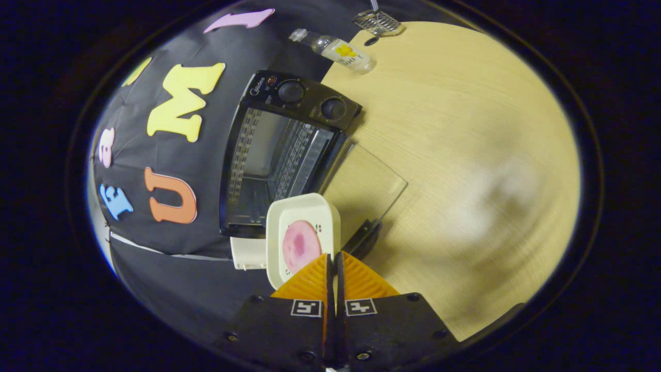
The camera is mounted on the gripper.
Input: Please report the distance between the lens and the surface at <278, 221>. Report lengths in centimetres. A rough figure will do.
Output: about 23 centimetres
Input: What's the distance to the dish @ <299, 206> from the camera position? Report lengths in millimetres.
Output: about 198 millimetres
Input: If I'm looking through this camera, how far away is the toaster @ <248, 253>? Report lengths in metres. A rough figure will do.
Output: about 0.49 metres
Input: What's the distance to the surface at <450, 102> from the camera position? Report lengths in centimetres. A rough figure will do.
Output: about 14 centimetres
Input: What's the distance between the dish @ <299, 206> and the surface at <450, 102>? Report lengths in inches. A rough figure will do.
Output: about 10 inches
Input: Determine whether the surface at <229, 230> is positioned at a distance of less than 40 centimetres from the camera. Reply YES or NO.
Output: YES
